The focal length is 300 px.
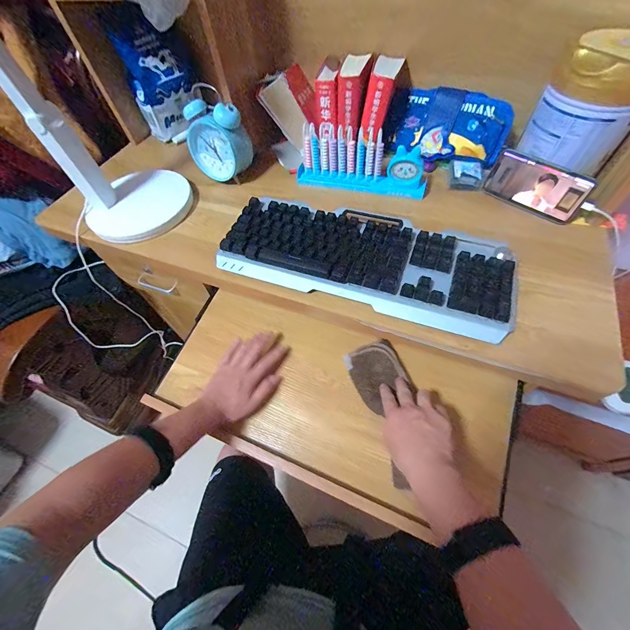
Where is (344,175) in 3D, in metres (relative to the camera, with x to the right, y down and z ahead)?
(0.056, -0.267, 0.580)

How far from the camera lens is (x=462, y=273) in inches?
16.51

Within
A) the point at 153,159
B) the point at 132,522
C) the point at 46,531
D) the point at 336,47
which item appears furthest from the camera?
the point at 153,159

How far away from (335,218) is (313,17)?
0.448 metres

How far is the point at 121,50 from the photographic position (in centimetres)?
61.2

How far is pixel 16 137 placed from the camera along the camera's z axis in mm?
589

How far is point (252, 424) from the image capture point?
0.500 meters

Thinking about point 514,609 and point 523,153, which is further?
point 523,153

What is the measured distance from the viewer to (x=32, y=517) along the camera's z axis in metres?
0.266

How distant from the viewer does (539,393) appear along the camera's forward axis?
2.256 feet

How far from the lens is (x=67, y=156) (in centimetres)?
49.6

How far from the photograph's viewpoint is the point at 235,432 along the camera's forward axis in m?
0.488

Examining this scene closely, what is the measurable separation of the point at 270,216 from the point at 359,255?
167 mm

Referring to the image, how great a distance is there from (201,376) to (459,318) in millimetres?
463

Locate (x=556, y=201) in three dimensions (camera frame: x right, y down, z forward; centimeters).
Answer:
(38.4, -18.1, 48.1)

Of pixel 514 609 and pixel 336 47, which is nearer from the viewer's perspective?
pixel 514 609

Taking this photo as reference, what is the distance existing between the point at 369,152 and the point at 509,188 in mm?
249

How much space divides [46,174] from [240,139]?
51.3cm

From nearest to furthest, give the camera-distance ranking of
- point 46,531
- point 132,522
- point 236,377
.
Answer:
1. point 46,531
2. point 236,377
3. point 132,522

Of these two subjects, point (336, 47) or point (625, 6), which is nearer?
point (625, 6)

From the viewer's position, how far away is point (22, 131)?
587mm

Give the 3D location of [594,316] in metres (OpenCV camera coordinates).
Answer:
(0.375, 0.002, 0.405)

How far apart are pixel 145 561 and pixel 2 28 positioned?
999 millimetres
